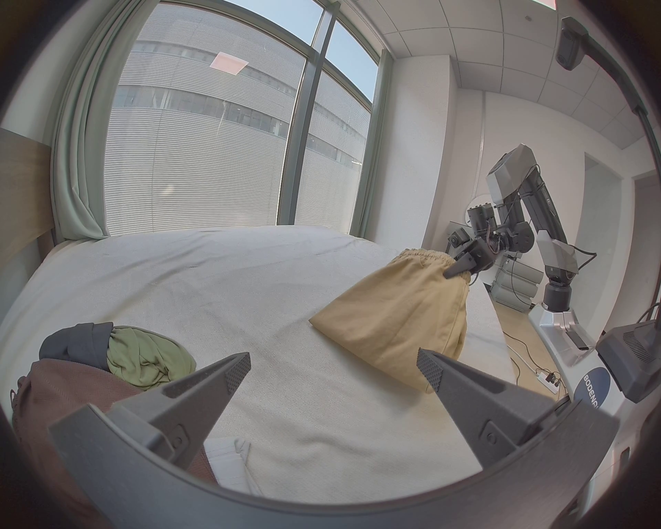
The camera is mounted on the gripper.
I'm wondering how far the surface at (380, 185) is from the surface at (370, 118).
Roughly 85.3 cm

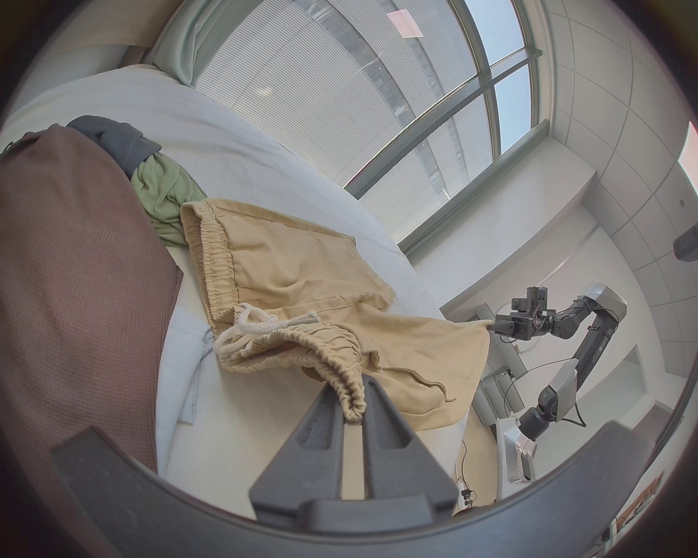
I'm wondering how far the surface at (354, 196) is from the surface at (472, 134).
Roughly 135.2 cm

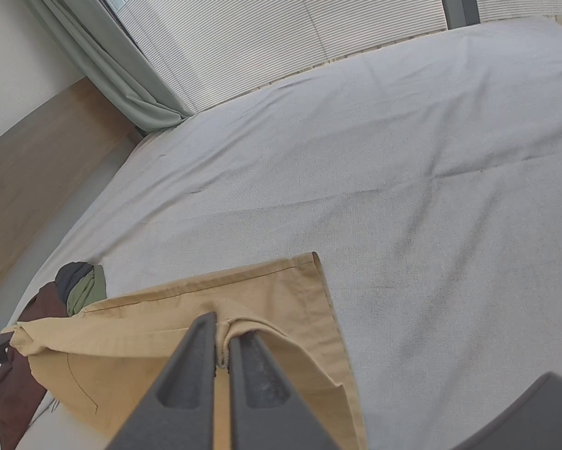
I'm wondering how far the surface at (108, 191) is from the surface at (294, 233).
Roughly 84.7 cm

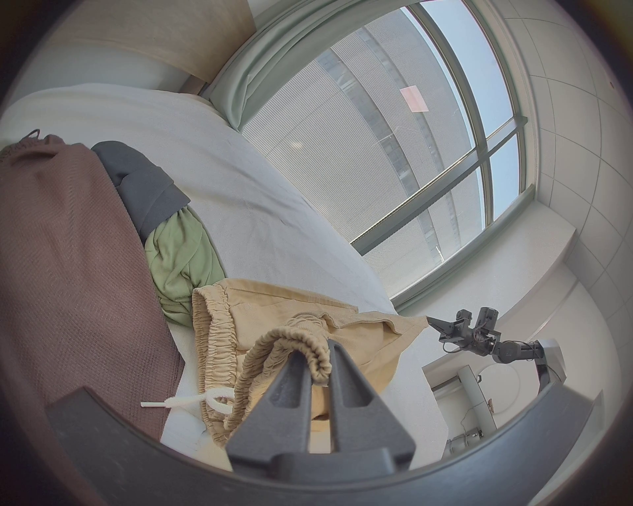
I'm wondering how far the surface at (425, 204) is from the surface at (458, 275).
Roughly 112.2 cm

